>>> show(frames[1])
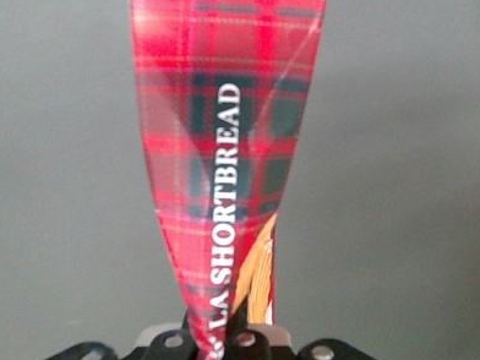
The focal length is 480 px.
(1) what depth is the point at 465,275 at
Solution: 25in.
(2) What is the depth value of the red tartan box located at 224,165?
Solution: 4in.
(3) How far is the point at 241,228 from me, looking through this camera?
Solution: 4in.
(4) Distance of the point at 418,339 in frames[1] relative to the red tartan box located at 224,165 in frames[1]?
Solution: 25in.
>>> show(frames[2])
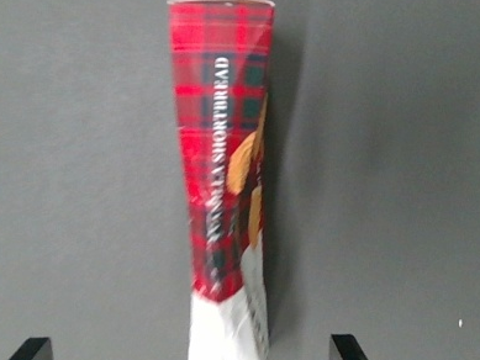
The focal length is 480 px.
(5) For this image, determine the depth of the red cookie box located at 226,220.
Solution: 8in.
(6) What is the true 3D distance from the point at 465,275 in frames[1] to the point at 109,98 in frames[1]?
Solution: 20in.
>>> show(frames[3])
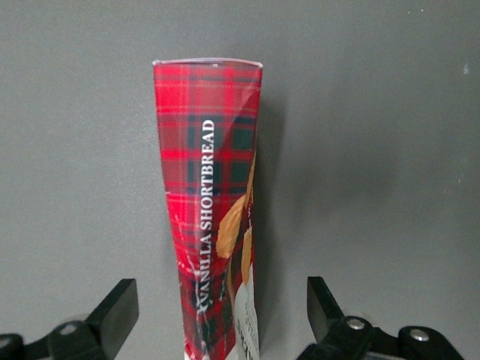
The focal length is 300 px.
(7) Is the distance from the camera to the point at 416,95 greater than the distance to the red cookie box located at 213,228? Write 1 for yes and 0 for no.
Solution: 1
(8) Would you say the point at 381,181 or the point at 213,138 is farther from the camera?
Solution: The point at 381,181.
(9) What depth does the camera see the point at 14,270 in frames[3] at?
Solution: 9in.
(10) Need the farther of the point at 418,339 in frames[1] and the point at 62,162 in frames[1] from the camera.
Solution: The point at 418,339 in frames[1].
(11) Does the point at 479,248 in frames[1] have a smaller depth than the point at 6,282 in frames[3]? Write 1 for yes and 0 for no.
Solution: 0
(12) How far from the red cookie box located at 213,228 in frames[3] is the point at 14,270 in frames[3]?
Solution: 8in.
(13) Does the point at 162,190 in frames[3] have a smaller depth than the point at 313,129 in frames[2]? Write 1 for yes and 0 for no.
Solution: 1
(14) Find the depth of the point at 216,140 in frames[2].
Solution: 8in.
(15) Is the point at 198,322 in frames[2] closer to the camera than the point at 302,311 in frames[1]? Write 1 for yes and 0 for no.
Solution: 1
